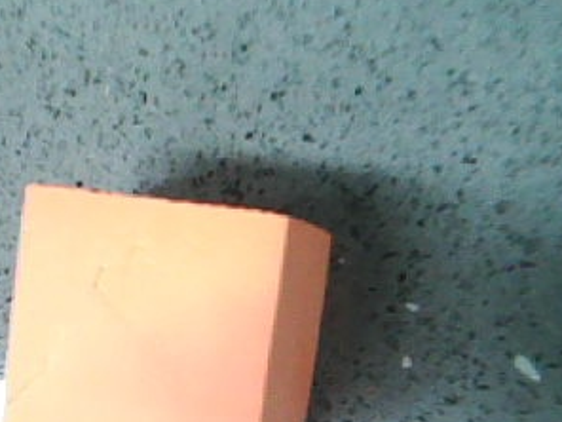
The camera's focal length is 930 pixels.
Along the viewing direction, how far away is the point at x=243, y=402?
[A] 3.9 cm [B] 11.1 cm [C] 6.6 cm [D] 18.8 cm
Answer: D
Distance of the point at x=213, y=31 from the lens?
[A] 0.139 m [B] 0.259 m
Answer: B
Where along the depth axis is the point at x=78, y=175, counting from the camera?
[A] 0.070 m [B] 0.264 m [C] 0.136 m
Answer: B
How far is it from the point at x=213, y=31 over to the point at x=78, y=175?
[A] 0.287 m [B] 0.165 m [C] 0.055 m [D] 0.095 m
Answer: C
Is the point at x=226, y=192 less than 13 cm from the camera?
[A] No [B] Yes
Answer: A
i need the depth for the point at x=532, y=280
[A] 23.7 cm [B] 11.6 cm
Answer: A
